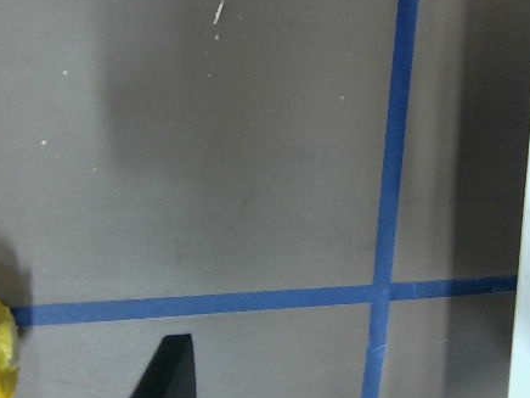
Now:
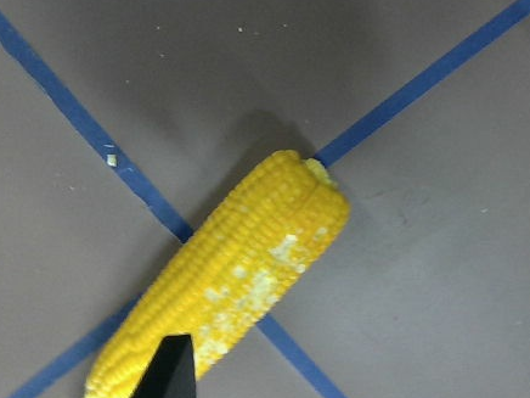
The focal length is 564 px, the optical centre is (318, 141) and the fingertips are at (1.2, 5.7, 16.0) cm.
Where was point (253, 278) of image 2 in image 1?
out of view
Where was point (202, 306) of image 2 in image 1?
out of view
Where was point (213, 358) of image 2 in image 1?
out of view
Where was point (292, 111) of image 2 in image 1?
[38, 252]
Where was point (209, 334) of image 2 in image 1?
out of view
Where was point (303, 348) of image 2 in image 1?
out of view
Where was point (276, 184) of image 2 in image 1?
out of view
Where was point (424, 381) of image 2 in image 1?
out of view
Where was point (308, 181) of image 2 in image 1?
out of view
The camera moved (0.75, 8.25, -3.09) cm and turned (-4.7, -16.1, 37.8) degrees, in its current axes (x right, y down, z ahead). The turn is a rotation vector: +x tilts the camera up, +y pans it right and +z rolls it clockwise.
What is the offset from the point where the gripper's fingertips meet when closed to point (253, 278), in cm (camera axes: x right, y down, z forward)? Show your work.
Match in image 1: out of view, so can't triangulate
Depth ≈ 25.4 cm
Right of the camera = (x − centre x) × depth / focal length = (253 − 318) × 25.4 / 564 = -2.9 cm
Down from the camera = (y − centre y) × depth / focal length = (278 − 141) × 25.4 / 564 = 6.2 cm
From the fingertips = (right, down, depth) − fingertips = (-2.9, 6.2, 25.4) − (1.2, 5.7, 16.0) = (-4.1, 0.5, 9.4) cm
Between the fingers? no
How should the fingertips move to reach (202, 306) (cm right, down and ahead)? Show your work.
Match in image 1: out of view, so can't triangulate
Depth ≈ 25.5 cm
Right of the camera = (x − centre x) × depth / focal length = (202 − 318) × 25.5 / 564 = -5.2 cm
Down from the camera = (y − centre y) × depth / focal length = (306 − 141) × 25.5 / 564 = 7.5 cm
From the fingertips = (right, down, depth) − fingertips = (-5.2, 7.5, 25.5) − (1.2, 5.7, 16.0) = (-6.4, 1.8, 9.5) cm
Between the fingers? no
